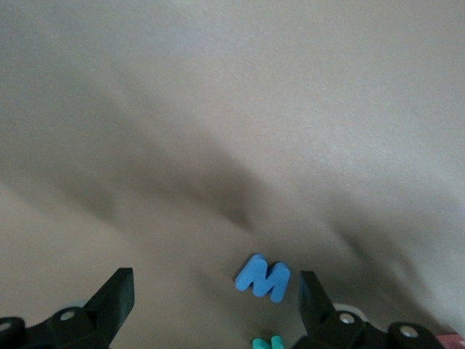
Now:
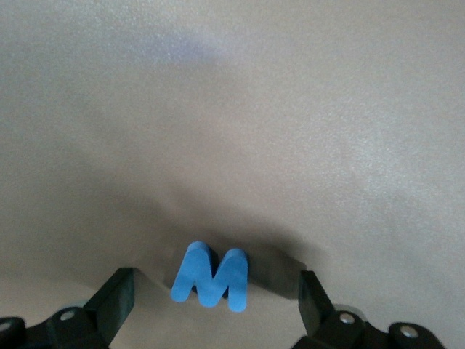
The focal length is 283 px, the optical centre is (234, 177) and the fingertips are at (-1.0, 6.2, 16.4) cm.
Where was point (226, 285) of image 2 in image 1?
[273, 284]
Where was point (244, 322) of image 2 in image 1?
[276, 309]
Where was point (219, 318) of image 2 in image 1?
[264, 304]
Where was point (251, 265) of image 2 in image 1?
[292, 274]
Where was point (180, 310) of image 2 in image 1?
[240, 295]
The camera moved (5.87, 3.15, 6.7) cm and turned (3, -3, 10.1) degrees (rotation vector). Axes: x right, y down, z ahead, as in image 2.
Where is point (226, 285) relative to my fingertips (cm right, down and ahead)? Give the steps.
In image 1: (273, 284)
Lens distortion: small
With the camera's turn undone = (273, 284) rotated by (-3, 3, -10.1) degrees = (309, 292)
Shift in x = 309 − 226 = 83 px
Pixels from centre = 309 − 234 = 75 px
Depth = (focal length × move right − pixels from centre × move ahead) / shift = (283 × 5.87 − 75 × 6.7) / 83 = (1661.21 − 502.5) / 83 = 1158.71 / 83 = 14.0 cm
Right of the camera = (x − centre x) × depth / focal length = (226 − 234) × 14.0 / 283 = -0.4 cm
Down from the camera = (y − centre y) × depth / focal length = (285 − 177) × 14.0 / 283 = 5.3 cm
Offset = (right, down, depth) − fingertips = (-0.4, 5.3, 14.0) − (-1.0, 6.2, 16.4) = (0.6, -0.9, -2.4) cm
Between the fingers? maybe
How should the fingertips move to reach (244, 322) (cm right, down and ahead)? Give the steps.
In image 1: (276, 309)
Lens distortion: small
With the camera's turn undone = (276, 309) rotated by (-3, 3, -10.1) degrees = (317, 318)
Shift in x = 317 − 244 = 73 px
Pixels from centre = 317 − 234 = 83 px
Depth = (focal length × move right − pixels from centre × move ahead) / shift = (283 × 5.87 − 83 × 6.7) / 73 = (1661.21 − 556.1) / 73 = 1105.11 / 73 = 15.1 cm
Right of the camera = (x − centre x) × depth / focal length = (244 − 234) × 15.1 / 283 = 0.5 cm
Down from the camera = (y − centre y) × depth / focal length = (322 − 177) × 15.1 / 283 = 7.7 cm
Offset = (right, down, depth) − fingertips = (0.5, 7.7, 15.1) − (-1.0, 6.2, 16.4) = (1.5, 1.5, -1.3) cm
Between the fingers? maybe
